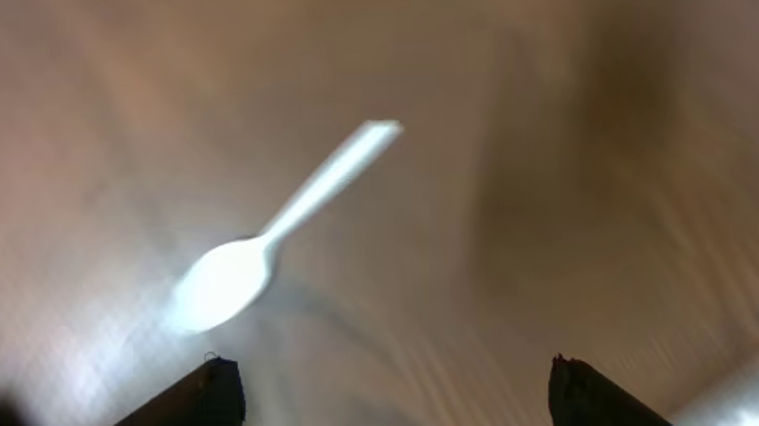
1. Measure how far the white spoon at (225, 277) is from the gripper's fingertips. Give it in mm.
Approximately 230 millimeters.
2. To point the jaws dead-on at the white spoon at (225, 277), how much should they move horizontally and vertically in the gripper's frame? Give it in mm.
Left by 97 millimeters and down by 100 millimeters.
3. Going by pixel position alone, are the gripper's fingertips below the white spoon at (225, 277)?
Yes.
